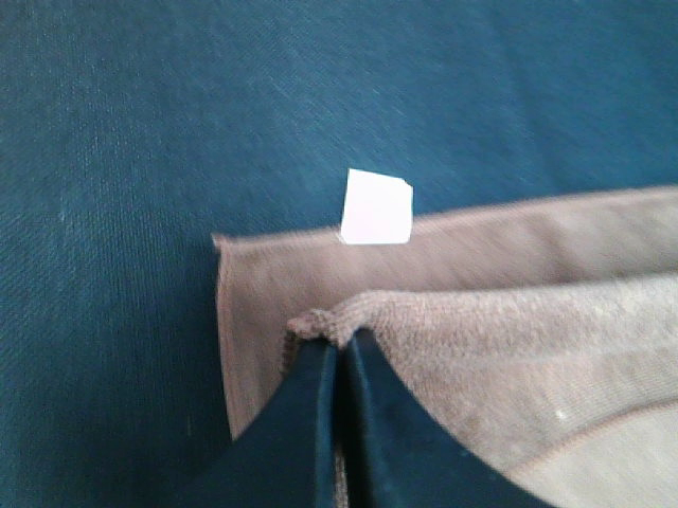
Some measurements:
From where this photo was taken, how far away is pixel (372,446)? Answer in a sentence.
The z-distance from the camera to pixel (372,446) is 7.3 centimeters.
Say the depth of pixel (184,468). Answer in a sentence.
From the look of it, pixel (184,468) is 17.3 centimeters from the camera.
Using depth, how far is pixel (372,446) from pixel (61,358)? Answer in a sentence.
Measured in 3D, the distance from pixel (372,446) to pixel (61,358) is 14.5 centimeters.
